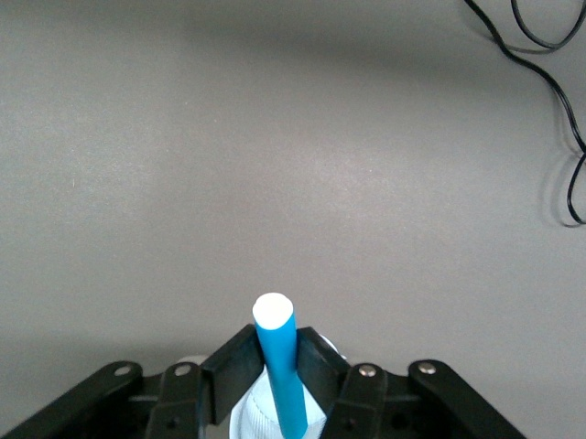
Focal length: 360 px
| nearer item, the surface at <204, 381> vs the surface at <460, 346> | the surface at <204, 381> |
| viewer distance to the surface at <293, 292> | 30.9 centimetres |
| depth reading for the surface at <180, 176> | 31.3 centimetres |
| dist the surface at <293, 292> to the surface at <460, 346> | 15.8 centimetres |
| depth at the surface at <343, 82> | 33.6 centimetres |
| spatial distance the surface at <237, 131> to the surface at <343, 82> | 11.1 centimetres |
